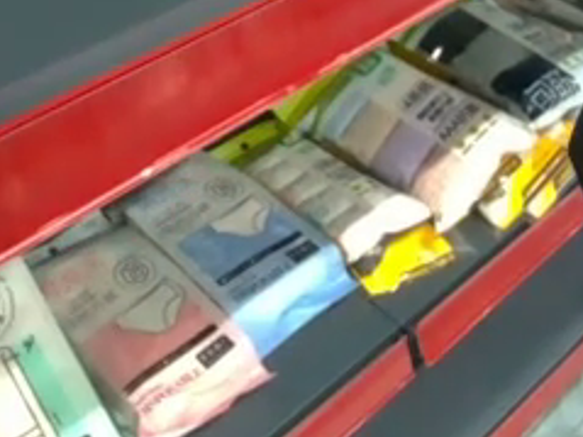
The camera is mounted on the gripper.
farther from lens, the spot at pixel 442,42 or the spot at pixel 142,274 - The spot at pixel 442,42.
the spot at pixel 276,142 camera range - 839 millimeters.
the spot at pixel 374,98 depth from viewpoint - 816 millimeters.
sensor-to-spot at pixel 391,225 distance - 743 millimeters.
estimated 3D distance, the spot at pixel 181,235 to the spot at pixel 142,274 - 53 millimeters.
